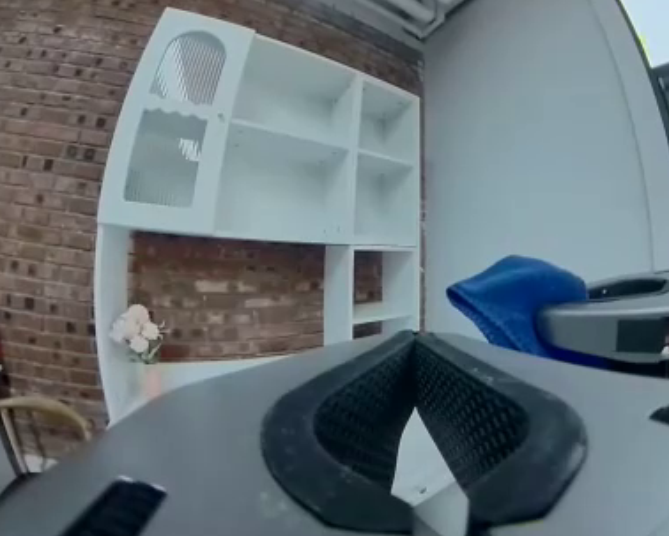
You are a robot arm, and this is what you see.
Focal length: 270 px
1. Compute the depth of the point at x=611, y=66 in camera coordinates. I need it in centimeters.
40.7 centimeters
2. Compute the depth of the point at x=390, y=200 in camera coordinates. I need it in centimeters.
106.8 centimeters
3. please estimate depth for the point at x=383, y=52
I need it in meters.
1.157 meters
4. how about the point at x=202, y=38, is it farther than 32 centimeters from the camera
yes
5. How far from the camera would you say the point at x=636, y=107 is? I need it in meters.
0.370 meters
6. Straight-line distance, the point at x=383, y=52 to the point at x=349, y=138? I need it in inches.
33.4 inches
